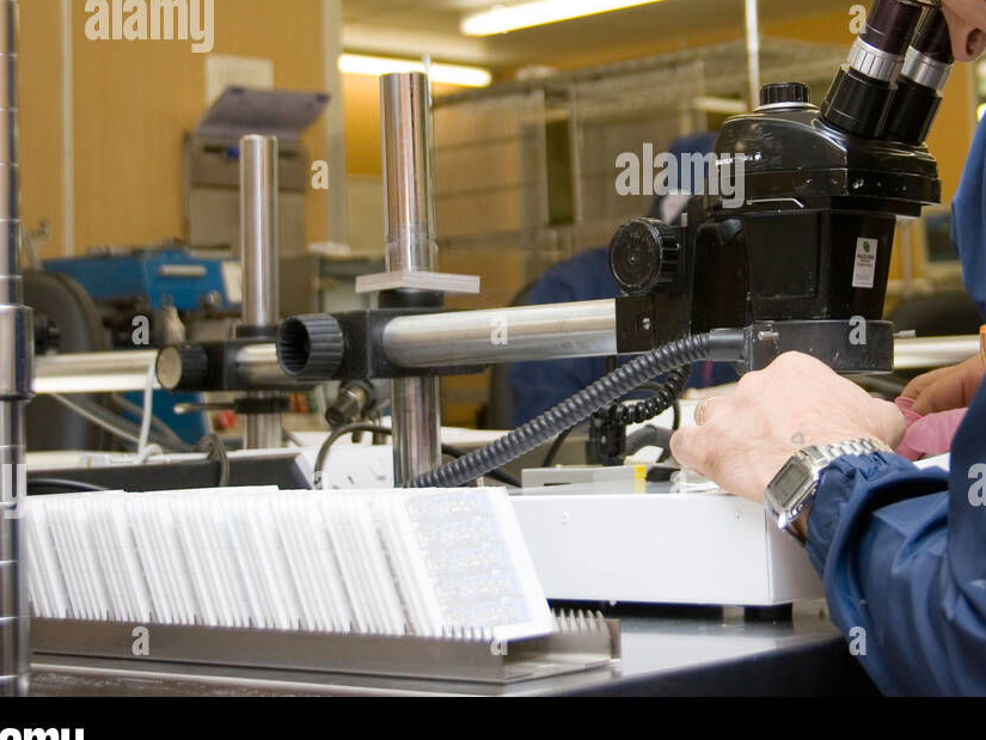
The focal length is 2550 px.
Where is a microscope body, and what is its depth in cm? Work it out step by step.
Position in the image: (778, 240)
Endpoints: (617, 331), (930, 157)
Apparent size = √((930 − 617)² + (331 − 157)²) = 358 px
Physical size ≈ 21.7 cm
Distance from the camera = focal length × physical size / apparent size = 2550 × 21.7 / 358 = 154.6 cm
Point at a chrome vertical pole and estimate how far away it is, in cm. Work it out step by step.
Position in the image: (410, 256)
Endpoints: (404, 73), (416, 474)
Apparent size = √((416 − 404)² + (474 − 73)²) = 401 px
Physical size ≈ 26.2 cm
Distance from the camera = focal length × physical size / apparent size = 2550 × 26.2 / 401 = 166.6 cm
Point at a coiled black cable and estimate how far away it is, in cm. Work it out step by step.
Position in the image: (587, 403)
Endpoints: (410, 483), (740, 331)
Apparent size = √((740 − 410)² + (483 − 331)²) = 363 px
Physical size ≈ 22.1 cm
Distance from the camera = focal length × physical size / apparent size = 2550 × 22.1 / 363 = 155.2 cm
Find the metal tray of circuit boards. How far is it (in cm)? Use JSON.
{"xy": [305, 652], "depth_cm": 124.4}
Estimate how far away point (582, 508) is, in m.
1.43
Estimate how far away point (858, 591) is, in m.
1.32
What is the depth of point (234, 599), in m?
1.27
